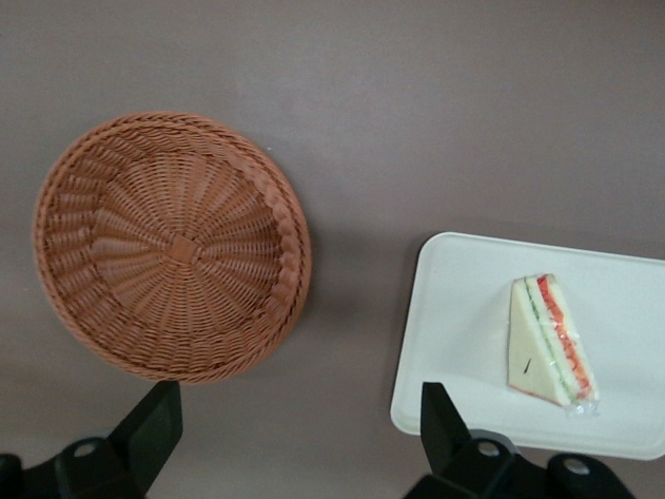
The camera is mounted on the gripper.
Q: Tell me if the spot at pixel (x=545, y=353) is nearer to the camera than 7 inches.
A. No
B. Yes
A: A. No
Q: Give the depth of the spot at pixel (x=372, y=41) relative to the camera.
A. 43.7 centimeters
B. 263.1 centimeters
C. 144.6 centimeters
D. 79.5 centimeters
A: A. 43.7 centimeters
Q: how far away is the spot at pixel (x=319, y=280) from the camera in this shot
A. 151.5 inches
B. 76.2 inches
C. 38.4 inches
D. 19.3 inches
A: D. 19.3 inches
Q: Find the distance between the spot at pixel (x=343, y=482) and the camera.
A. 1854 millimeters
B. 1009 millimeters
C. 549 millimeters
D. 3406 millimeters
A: C. 549 millimeters
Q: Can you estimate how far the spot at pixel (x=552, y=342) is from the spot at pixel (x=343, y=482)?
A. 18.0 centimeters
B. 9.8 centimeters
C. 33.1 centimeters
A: C. 33.1 centimeters
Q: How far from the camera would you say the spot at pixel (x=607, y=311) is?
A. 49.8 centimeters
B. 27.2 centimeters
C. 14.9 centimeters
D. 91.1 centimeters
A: A. 49.8 centimeters
